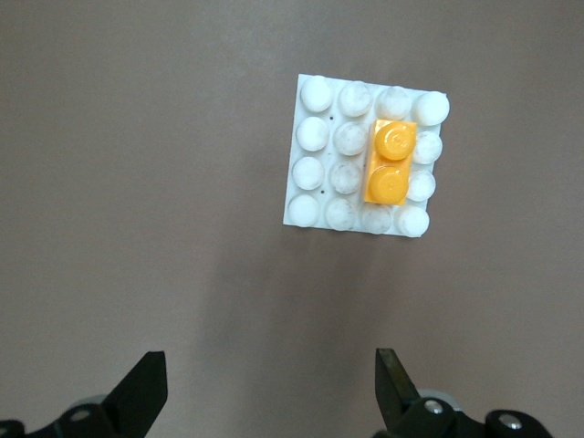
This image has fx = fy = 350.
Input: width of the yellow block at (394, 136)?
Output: 3 centimetres
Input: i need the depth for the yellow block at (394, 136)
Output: 25 centimetres
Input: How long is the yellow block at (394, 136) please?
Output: 6 centimetres
